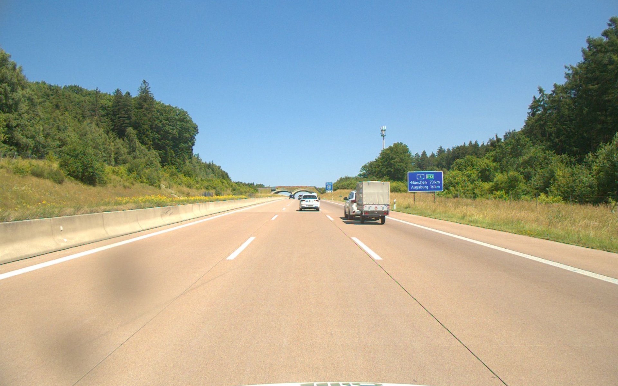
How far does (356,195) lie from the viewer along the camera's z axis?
94.3 ft

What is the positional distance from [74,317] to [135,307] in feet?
2.51

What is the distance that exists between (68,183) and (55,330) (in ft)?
263

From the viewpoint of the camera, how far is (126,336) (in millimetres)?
5546

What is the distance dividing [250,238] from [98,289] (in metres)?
9.24

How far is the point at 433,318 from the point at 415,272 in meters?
3.75

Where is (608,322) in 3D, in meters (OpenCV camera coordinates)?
(3.58, 1.54, 6.33)

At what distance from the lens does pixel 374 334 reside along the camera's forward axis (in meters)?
5.70

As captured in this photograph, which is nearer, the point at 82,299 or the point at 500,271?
the point at 82,299

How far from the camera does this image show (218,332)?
229 inches

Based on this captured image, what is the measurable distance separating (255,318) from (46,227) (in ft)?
29.7

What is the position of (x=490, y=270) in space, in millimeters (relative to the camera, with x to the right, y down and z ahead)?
(3580, 1565, 10547)

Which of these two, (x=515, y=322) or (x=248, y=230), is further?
(x=248, y=230)

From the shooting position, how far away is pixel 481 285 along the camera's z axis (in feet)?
28.9

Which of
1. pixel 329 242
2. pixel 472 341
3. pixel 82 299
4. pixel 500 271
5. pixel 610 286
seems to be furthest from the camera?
pixel 329 242

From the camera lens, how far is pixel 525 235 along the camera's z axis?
780 inches

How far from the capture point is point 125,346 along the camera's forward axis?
5162mm

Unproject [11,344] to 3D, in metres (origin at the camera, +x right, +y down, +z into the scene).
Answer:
(-3.04, 1.49, 5.23)

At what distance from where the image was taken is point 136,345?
5212 millimetres

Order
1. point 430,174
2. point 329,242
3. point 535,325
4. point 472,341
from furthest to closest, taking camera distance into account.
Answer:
1. point 430,174
2. point 329,242
3. point 535,325
4. point 472,341

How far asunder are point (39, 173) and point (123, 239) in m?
61.5

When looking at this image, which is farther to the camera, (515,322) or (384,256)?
(384,256)

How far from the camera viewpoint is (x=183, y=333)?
5705mm
